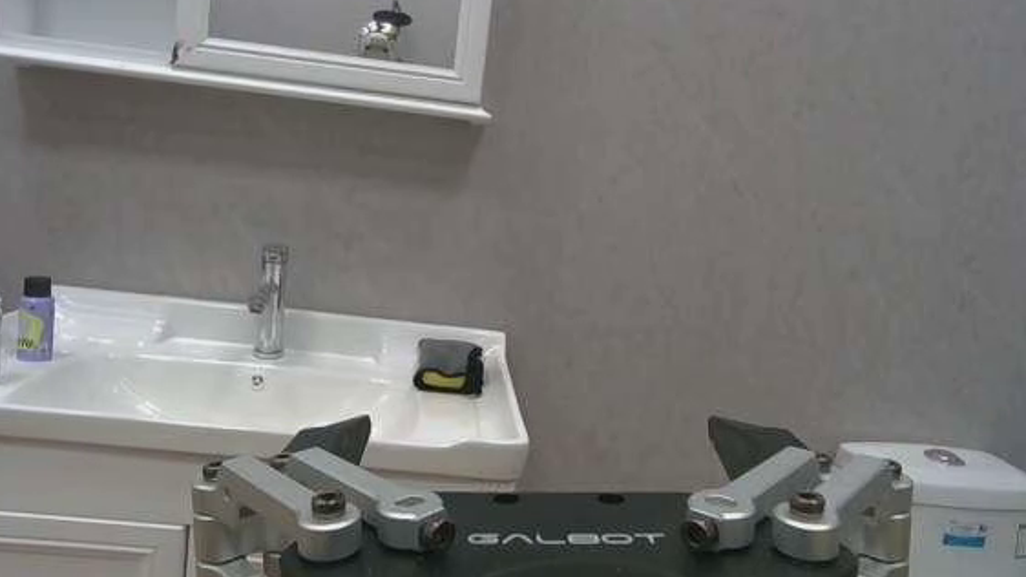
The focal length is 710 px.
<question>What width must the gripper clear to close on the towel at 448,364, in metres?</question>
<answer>Something like 0.105m.</answer>
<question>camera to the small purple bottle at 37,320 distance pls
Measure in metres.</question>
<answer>Approximately 1.020m.</answer>
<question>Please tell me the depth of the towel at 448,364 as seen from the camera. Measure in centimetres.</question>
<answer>It's 113.8cm away.</answer>
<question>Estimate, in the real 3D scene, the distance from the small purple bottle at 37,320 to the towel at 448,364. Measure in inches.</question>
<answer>23.8in</answer>
